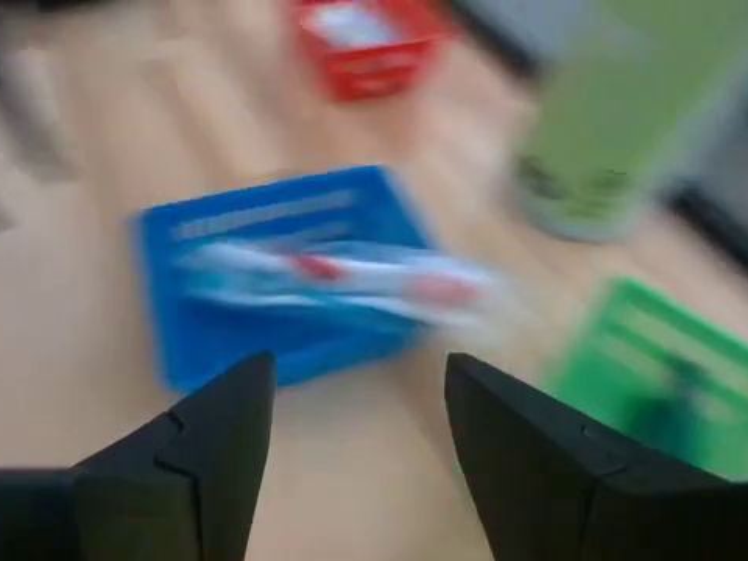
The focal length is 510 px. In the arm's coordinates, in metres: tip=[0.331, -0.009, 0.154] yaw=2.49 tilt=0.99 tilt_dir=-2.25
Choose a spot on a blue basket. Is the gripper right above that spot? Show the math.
Blue basket: pixel (335, 204)
Where the gripper would land: (327, 524)
Error right in the picture ≈ 0.003 m
Error up in the picture ≈ 0.184 m
Picture right, in the arm's axes = (cos(yaw), sin(yaw)) = (cos(2.49), sin(2.49)) = (-0.795, 0.606)
Picture up, in the arm's axes = (-sin(yaw), cos(yaw)) = (-0.606, -0.795)
Move = error right * picture right + error up * picture up = 0.003 * (-0.795, 0.606) + 0.184 * (-0.606, -0.795) = (-0.114, -0.144) m
New position = tip + move = (0.331, -0.009) + (-0.114, -0.144) = (0.217, -0.153) m
Distance to move = sqrt((-0.114)^2 + (-0.144)^2) = 0.184 m
Lined up (within 0.02 m)? 0.184 >= 0.02, so no
